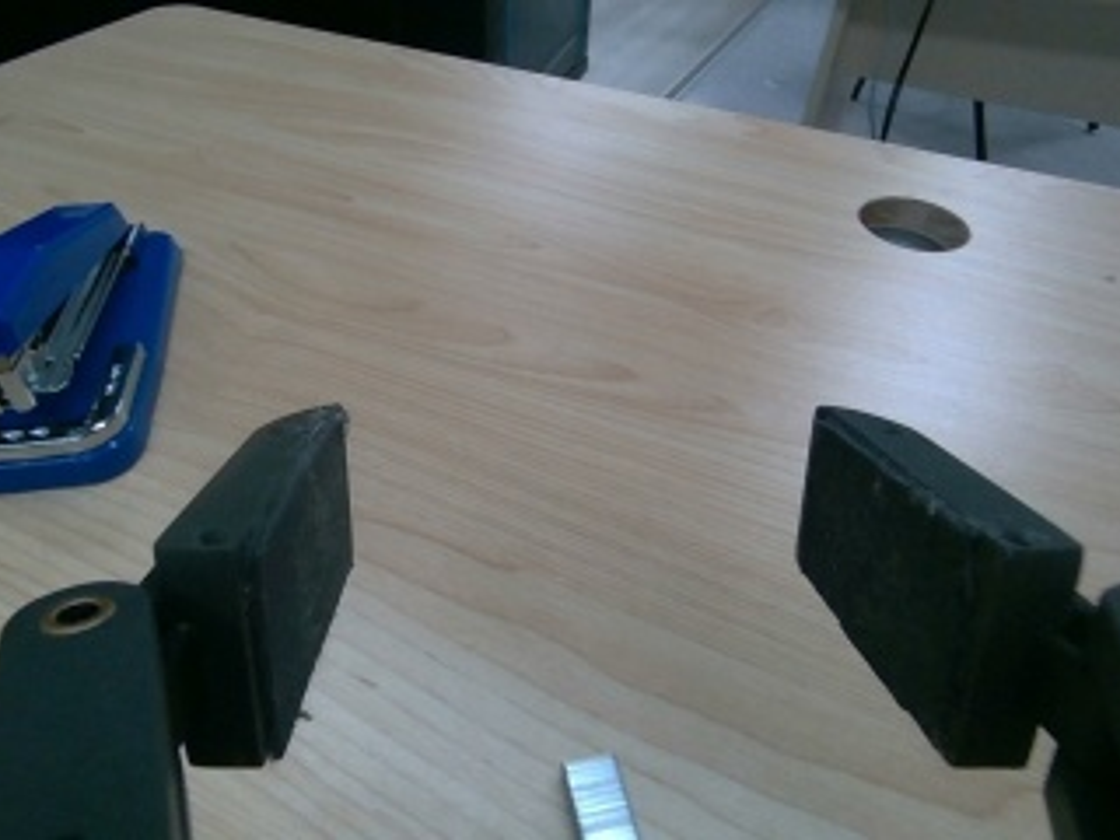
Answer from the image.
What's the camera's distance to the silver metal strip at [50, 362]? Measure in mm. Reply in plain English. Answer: 233 mm from the camera.
